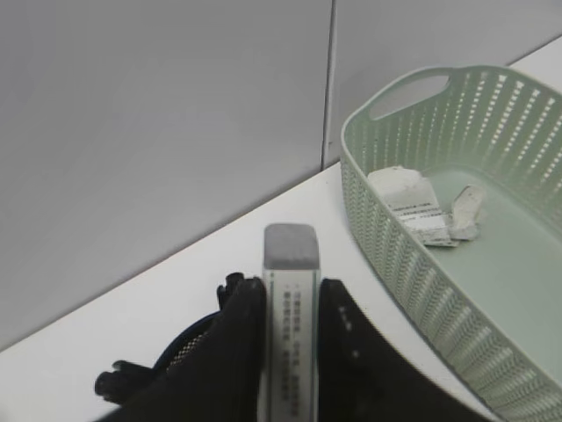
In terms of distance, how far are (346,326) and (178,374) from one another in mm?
36

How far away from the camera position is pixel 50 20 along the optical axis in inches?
6.83

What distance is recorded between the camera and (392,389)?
2.73 inches

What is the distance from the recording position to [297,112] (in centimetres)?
30.1

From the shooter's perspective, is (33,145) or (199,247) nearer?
(33,145)

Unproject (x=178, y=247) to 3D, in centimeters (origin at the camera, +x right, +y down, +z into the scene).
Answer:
(-7.5, 3.8, 31.5)

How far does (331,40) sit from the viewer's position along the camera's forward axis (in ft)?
0.911

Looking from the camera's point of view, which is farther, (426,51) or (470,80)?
(426,51)

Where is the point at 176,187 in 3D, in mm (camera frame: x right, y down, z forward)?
(-67, -5, 275)

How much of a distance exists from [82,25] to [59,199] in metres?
0.092

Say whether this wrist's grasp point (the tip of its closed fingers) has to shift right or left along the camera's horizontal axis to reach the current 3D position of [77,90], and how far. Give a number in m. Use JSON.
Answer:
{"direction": "left", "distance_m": 0.095}

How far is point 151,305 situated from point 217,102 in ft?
0.463

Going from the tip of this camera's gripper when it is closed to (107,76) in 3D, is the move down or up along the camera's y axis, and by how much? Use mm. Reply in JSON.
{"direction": "up", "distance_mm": 90}

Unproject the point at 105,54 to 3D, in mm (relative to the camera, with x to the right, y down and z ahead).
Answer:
(-78, -63, 195)

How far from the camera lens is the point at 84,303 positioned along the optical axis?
0.959 feet

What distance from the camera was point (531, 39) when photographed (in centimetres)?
45.4

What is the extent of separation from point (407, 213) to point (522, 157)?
9.9 cm

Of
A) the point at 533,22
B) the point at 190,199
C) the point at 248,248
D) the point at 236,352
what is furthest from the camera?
the point at 533,22

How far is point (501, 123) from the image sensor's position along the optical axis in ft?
1.049

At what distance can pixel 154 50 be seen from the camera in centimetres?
20.8

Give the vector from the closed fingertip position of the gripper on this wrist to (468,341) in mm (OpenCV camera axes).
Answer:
(88, 36, 92)

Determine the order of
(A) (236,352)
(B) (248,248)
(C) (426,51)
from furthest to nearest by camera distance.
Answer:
1. (C) (426,51)
2. (B) (248,248)
3. (A) (236,352)

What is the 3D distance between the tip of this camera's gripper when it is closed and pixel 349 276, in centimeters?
18.5

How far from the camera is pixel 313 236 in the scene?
12.8 cm

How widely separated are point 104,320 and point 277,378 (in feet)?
0.664

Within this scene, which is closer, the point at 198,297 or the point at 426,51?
the point at 198,297

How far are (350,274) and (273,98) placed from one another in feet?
0.427
